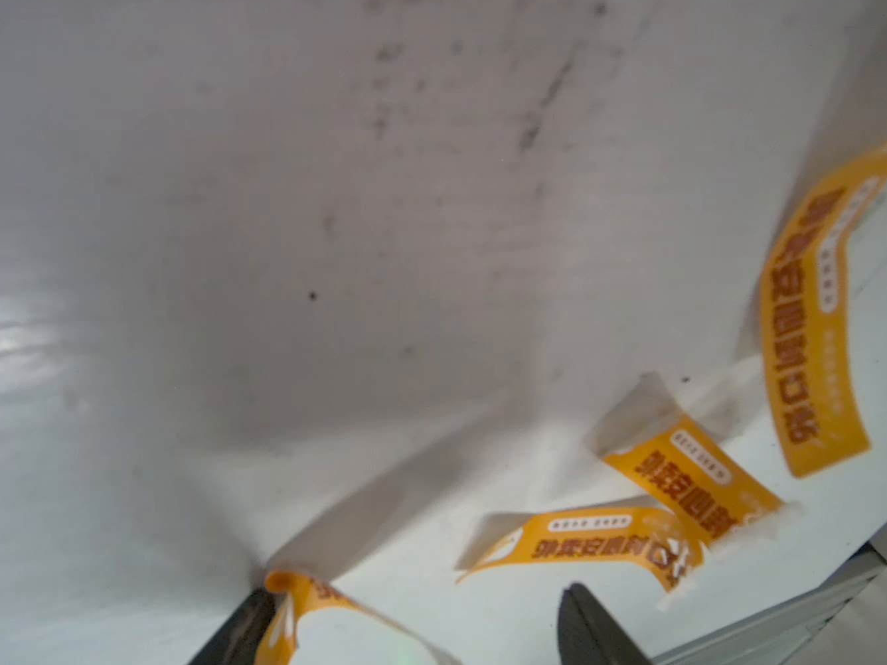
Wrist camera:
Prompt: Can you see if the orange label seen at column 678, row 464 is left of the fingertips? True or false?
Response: False

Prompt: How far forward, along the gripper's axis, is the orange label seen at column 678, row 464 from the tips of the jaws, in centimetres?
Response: 2.8 centimetres

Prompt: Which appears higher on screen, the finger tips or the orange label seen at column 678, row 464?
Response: The orange label seen at column 678, row 464

